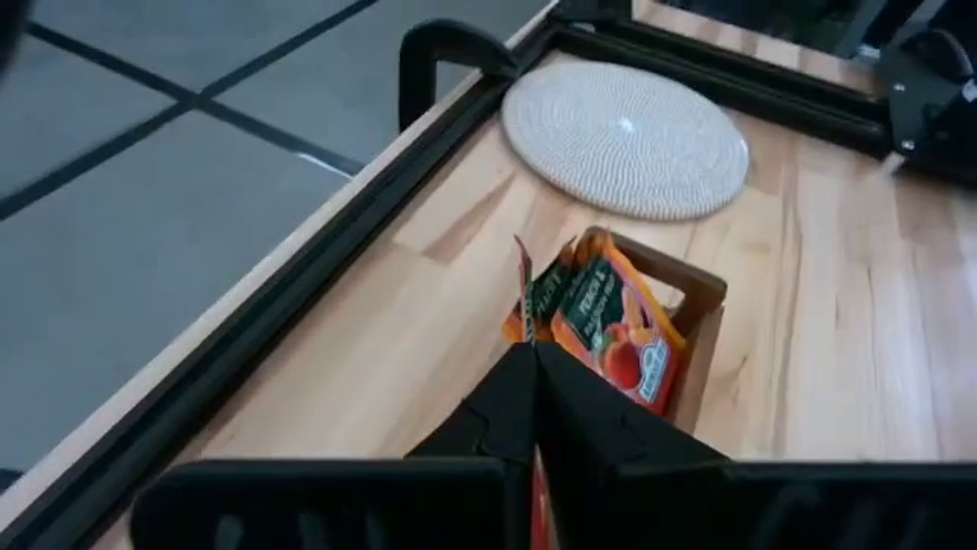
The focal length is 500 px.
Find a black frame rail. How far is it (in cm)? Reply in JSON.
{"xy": [782, 97], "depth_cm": 43.8}
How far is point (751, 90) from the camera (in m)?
0.44
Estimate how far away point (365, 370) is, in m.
0.25
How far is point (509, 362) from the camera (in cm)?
9.3
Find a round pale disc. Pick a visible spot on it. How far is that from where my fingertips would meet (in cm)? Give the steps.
Where the fingertips would meet: at (537, 366), depth ≈ 11.0 cm
Round pale disc: at (619, 135), depth ≈ 38.6 cm
Forward = object depth - fingertip depth = 38.6 - 11.0 = 27.6 cm
Right of the fingertips ≈ 9.0 cm
Down from the fingertips ≈ -13.2 cm
Distance = sqrt(forward^2 + right^2 + down^2) = sqrt(27.6^2 + 9.0^2 + (-13.2)^2) = 31.9 cm
